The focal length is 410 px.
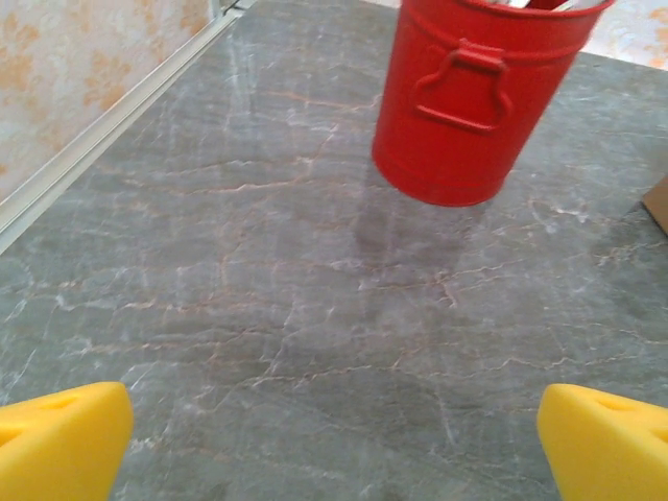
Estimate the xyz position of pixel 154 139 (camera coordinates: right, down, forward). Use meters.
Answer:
(-0.115, -0.074, 0.270)

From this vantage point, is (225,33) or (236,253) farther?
(225,33)

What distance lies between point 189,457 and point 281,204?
5.50 inches

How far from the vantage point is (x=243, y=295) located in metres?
0.207

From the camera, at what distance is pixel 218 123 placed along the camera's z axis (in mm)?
282

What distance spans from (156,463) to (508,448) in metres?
0.146

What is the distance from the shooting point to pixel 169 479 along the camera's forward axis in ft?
0.520

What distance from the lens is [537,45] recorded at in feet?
0.548

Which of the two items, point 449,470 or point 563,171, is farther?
point 563,171

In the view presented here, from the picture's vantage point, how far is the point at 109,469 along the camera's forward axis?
0.087 meters

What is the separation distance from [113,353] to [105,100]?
0.257m

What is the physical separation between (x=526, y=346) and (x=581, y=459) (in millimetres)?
132

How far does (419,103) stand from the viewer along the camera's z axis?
20.2 cm

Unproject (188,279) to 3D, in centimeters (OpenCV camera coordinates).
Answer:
(-7.2, 1.4, 21.1)

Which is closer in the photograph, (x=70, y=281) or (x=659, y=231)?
(x=70, y=281)

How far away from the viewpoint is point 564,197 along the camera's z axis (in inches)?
10.38

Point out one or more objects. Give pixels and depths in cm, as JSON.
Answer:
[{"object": "red bucket", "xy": [475, 94], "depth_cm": 18.7}]

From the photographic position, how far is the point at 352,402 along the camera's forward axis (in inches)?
7.11
